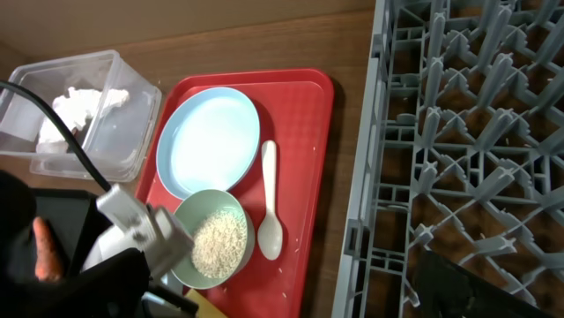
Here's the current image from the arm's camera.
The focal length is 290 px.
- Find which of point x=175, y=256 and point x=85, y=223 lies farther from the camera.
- point x=85, y=223
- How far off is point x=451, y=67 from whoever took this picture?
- approximately 0.347 m
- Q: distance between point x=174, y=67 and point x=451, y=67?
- approximately 0.470 m
